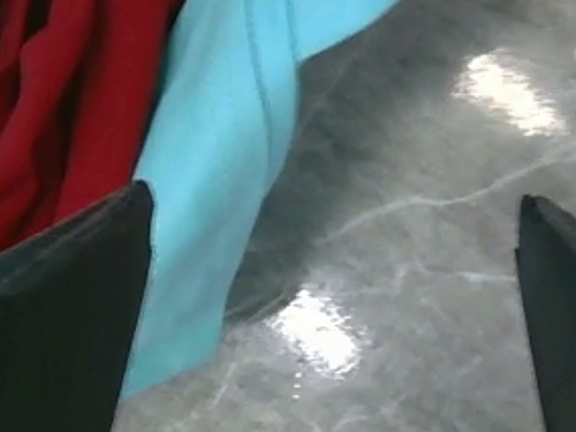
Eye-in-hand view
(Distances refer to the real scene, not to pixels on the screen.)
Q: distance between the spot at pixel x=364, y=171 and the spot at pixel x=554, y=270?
19.5 cm
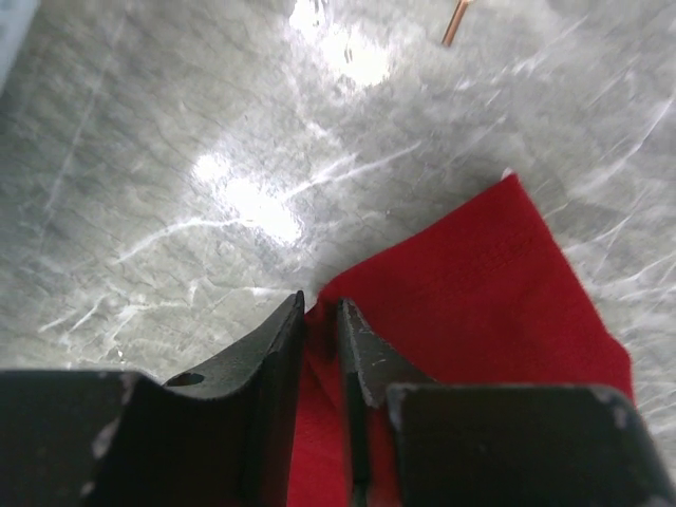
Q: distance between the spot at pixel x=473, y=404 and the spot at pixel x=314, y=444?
16.4 cm
